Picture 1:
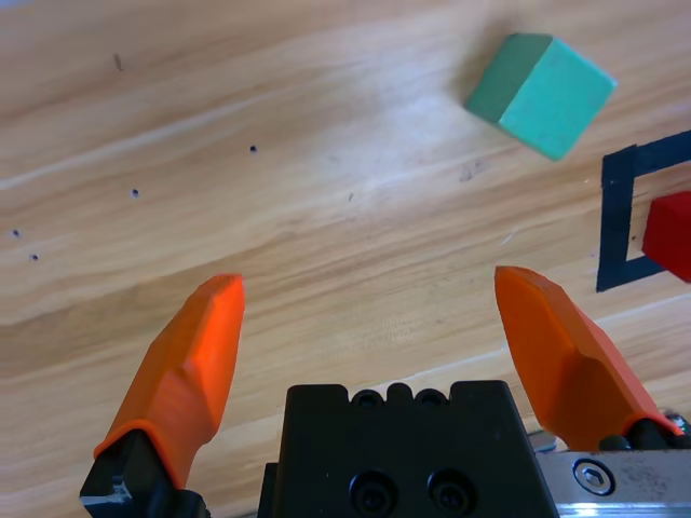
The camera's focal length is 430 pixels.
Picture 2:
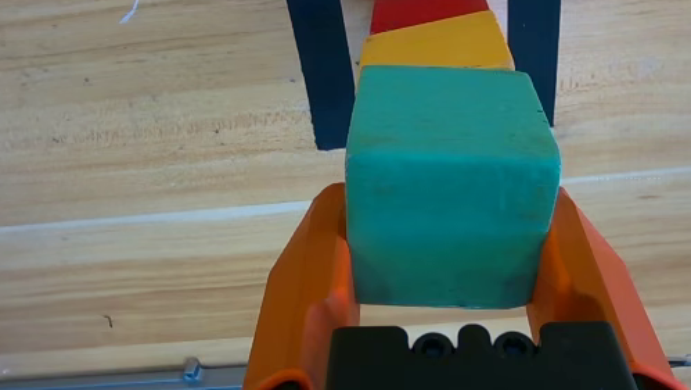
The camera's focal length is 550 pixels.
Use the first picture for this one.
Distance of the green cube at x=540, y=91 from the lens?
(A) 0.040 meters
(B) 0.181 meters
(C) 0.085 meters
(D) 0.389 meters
B
